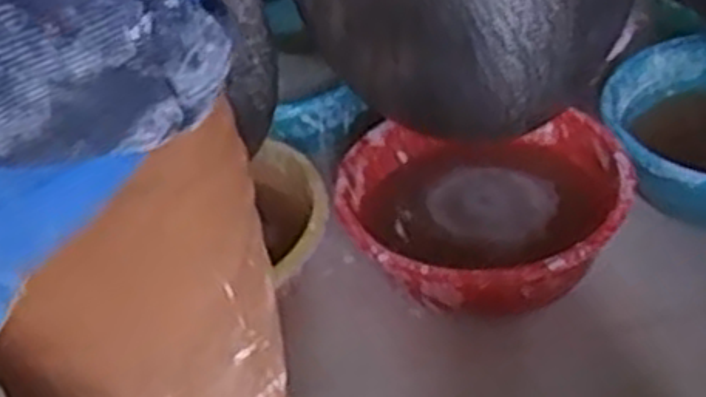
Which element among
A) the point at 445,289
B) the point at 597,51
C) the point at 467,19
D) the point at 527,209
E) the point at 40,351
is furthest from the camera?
the point at 527,209

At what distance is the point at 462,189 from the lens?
1.440 metres

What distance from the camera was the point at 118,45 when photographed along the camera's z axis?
0.915 feet

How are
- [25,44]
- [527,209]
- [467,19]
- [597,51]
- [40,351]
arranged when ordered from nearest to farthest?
[25,44], [40,351], [467,19], [597,51], [527,209]

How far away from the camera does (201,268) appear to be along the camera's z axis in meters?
0.512

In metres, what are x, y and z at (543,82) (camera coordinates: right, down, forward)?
(0.204, -0.125, 1.086)

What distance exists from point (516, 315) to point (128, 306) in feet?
2.977

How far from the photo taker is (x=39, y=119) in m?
0.280

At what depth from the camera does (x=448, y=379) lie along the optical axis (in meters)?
1.348

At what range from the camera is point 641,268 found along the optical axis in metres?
1.446

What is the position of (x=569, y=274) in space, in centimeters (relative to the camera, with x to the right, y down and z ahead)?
(27.8, 9.7, 129.4)

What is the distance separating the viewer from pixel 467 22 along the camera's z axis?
102.7 centimetres

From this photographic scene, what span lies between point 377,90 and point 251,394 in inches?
25.87

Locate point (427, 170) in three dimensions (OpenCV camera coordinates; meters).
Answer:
(0.110, -0.041, 1.515)

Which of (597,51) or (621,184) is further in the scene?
(621,184)

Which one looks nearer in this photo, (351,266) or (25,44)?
(25,44)

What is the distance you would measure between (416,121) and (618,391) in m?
0.443

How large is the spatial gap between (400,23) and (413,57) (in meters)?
0.047

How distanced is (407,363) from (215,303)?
2.875 feet

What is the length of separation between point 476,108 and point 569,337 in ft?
1.360

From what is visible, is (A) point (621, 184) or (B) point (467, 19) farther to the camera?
(A) point (621, 184)

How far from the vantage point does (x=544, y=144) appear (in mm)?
1510

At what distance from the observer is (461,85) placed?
3.486 feet
